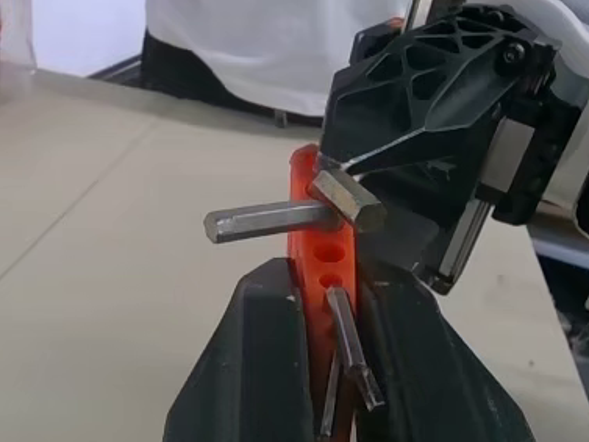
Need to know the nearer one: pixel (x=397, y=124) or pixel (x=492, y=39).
Pixel (x=397, y=124)

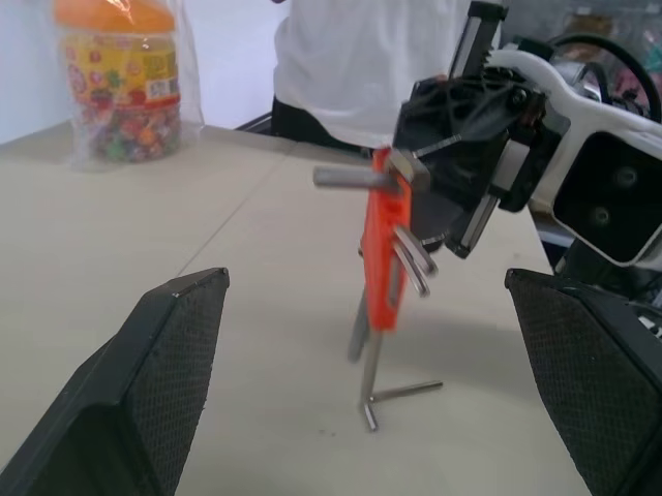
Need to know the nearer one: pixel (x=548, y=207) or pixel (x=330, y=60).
Pixel (x=548, y=207)

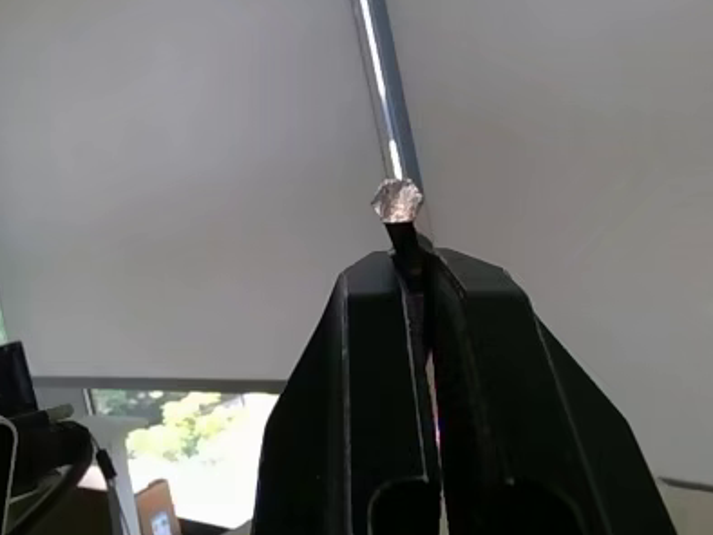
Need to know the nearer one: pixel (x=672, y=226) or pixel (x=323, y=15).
Pixel (x=672, y=226)

